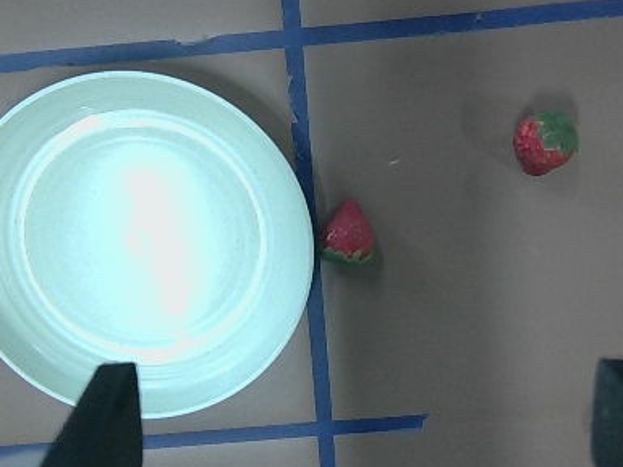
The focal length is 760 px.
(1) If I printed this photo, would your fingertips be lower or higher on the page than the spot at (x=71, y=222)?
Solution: lower
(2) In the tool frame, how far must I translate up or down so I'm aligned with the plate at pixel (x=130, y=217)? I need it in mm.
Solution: 28 mm down
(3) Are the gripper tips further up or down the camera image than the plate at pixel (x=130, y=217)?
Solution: down
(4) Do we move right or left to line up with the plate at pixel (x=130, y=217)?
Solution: left
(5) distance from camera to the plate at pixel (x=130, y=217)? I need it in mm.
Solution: 427 mm
